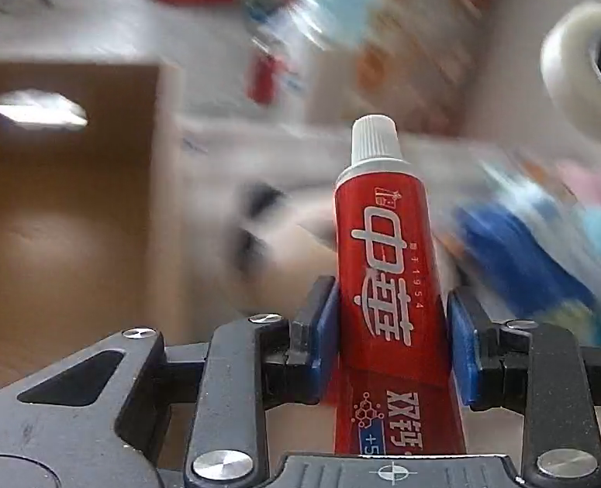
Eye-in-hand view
- range delta the point at x=557, y=273 minus the point at x=364, y=202: 29 cm
- 3D distance between the point at x=150, y=12 and the point at x=364, y=202: 223 cm
- the point at x=91, y=111/the point at x=343, y=113 farther from lens: the point at x=343, y=113
- the point at x=192, y=22 to the point at x=557, y=273 straight line: 197 cm
- estimated depth of the point at x=192, y=22: 208 cm
- the point at x=150, y=12 distance to camera: 210 cm
- the point at x=61, y=17 camera range: 193 cm
